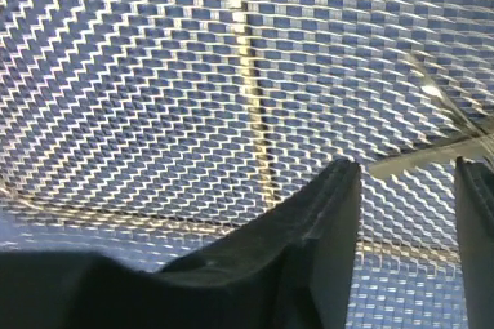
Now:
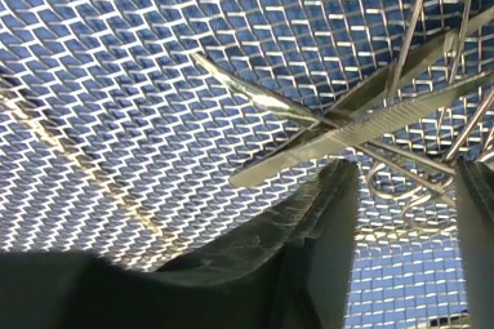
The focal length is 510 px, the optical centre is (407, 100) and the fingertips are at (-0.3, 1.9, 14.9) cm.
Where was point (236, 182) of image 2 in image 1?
[373, 171]
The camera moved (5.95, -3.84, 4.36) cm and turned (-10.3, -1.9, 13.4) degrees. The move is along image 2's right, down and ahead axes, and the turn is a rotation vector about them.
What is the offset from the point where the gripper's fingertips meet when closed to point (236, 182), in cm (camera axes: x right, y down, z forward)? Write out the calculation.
In image 1: (373, 171)
Lens distortion: small
Without the rotation = (373, 171) rotated by (10.3, 1.9, -13.4) degrees = (397, 84)
Disparity in x = 397 − 236 = 161 px
Pixels from centre = 397 − 407 = -10 px
Depth = (focal length × move right − pixels from centre × move ahead) ÷ disparity = (510 × 5.95 − (-10) × 4.36) ÷ 161 = (3034.5 − (-43.6)) ÷ 161 = 3078.1 ÷ 161 = 19.1 cm
Right of the camera = (x − centre x) × depth ÷ focal length = (236 − 407) × 19.1 ÷ 510 = -6.4 cm
Down from the camera = (y − centre y) × depth ÷ focal length = (182 − 100) × 19.1 ÷ 510 = 3.1 cm
Offset = (right, down, depth) − fingertips = (-6.4, 3.1, 19.1) − (-0.3, 1.9, 14.9) = (-6.1, 1.2, 4.2) cm
Between the fingers? no
